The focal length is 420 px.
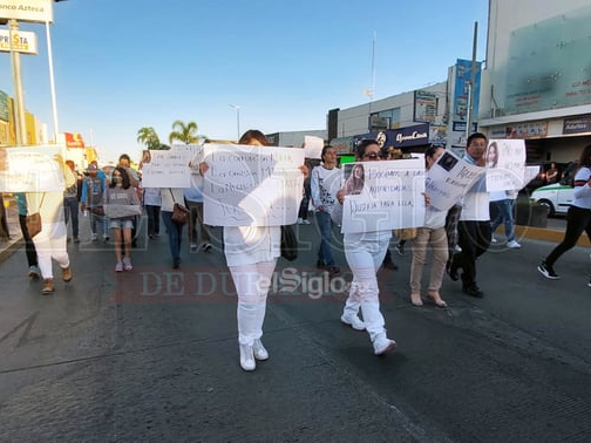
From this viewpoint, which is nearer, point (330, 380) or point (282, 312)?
point (330, 380)

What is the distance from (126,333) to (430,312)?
10.3 ft

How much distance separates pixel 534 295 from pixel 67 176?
629 centimetres

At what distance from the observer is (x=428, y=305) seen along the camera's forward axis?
4907 mm

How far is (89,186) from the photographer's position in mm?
8025

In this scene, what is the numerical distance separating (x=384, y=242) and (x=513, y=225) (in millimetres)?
5918

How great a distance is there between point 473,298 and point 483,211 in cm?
104

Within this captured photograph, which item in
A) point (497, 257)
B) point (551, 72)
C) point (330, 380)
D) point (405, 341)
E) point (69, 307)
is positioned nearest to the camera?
point (330, 380)

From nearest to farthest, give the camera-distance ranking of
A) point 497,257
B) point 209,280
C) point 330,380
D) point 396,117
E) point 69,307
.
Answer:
point 330,380, point 69,307, point 209,280, point 497,257, point 396,117

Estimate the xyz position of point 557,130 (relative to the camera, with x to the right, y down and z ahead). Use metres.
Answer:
(13.05, -4.57, 22.78)

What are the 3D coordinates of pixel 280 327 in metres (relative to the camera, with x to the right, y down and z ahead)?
(-0.16, 1.04, 4.13)

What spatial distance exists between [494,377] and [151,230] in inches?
324

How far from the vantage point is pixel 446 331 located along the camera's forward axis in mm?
4127

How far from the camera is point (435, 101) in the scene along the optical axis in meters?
29.8

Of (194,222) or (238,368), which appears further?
(194,222)

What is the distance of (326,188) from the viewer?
19.3 ft

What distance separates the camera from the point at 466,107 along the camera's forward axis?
26665 mm

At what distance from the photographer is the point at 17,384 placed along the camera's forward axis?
9.37 feet

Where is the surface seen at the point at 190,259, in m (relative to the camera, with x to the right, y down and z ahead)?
(-1.89, 0.68, 7.33)

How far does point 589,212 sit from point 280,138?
48399mm

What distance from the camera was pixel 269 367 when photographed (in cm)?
328

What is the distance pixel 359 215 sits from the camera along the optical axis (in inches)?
141

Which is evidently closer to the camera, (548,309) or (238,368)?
(238,368)
